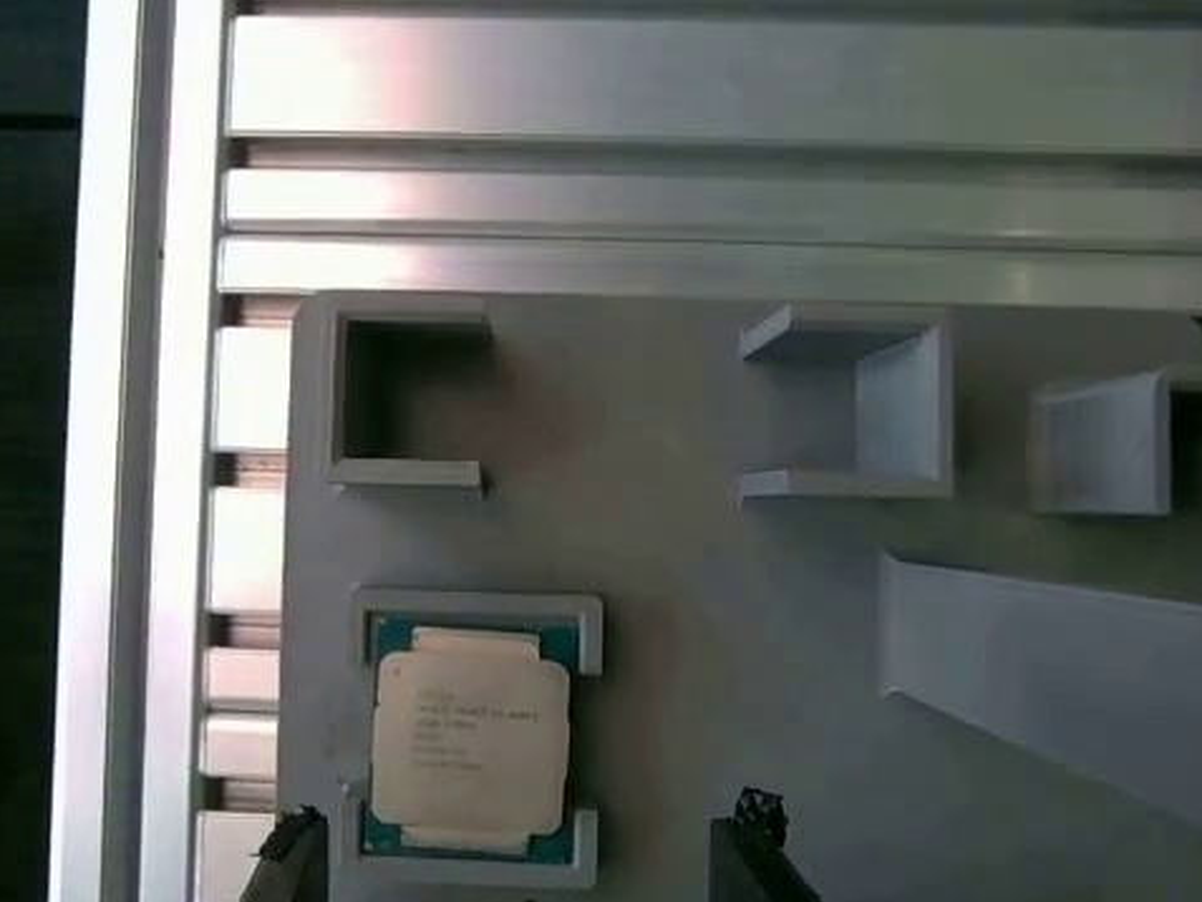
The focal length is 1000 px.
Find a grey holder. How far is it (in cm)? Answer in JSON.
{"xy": [1157, 442], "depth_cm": 19.5}
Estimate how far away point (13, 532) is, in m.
1.105
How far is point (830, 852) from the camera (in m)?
0.232
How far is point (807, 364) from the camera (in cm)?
23.5
